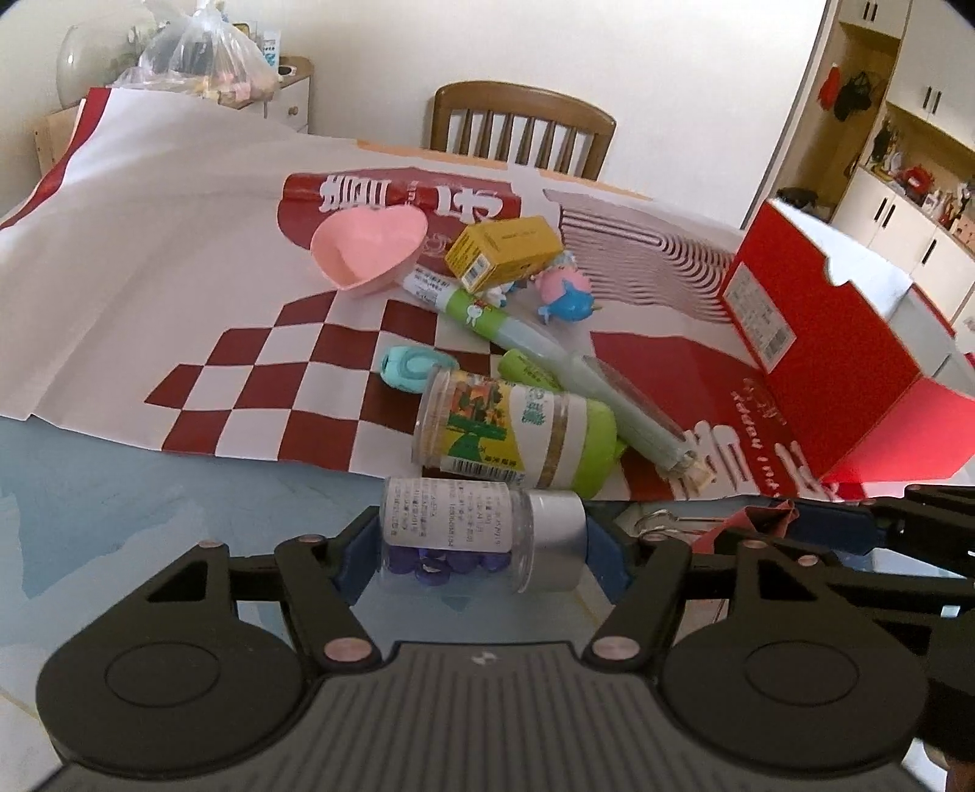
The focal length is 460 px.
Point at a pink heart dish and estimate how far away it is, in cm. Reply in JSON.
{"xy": [368, 246], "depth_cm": 26.6}
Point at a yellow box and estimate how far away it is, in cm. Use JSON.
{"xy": [502, 250], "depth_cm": 24.9}
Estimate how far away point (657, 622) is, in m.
0.065
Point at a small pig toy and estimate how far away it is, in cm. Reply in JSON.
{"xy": [563, 292], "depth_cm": 27.9}
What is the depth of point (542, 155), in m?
1.048
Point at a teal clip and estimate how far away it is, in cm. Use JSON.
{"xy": [411, 368], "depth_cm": 20.9}
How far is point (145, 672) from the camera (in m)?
0.044
